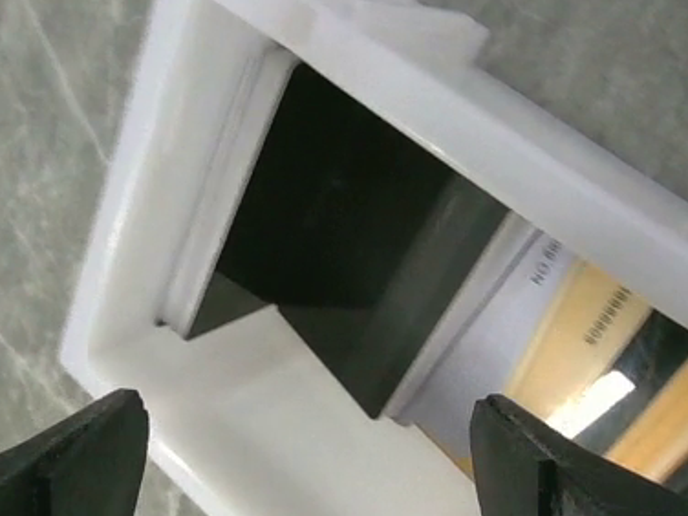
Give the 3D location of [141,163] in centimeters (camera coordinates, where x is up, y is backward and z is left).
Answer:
(2.1, -16.1, 4.5)

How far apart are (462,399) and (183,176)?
96 millimetres

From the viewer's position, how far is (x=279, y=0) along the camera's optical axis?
0.13 metres

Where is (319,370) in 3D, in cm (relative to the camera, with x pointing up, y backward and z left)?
(-3.4, -21.6, 0.8)

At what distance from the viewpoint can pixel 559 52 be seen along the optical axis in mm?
185

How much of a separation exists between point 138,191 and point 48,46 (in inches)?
6.33

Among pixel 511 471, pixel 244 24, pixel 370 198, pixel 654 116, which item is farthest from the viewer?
pixel 370 198

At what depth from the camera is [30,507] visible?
8.9 cm

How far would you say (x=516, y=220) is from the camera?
0.582ft

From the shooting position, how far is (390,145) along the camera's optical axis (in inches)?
7.54

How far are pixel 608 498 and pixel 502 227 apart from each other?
10.2 centimetres

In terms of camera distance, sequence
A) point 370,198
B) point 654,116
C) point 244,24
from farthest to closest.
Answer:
point 370,198
point 654,116
point 244,24

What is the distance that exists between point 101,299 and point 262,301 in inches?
2.10

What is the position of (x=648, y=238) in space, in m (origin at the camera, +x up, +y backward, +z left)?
(0.003, -0.103, -0.043)

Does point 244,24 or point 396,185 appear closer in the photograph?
point 244,24

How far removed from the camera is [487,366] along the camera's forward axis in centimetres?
19.2

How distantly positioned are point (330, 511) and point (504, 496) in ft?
0.23

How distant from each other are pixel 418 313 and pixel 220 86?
0.08 m

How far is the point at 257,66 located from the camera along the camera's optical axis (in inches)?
6.14

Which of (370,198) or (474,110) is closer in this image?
(474,110)

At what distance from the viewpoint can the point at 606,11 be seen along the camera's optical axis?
17.7 centimetres

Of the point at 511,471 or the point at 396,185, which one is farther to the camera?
the point at 396,185

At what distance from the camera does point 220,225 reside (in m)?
0.17
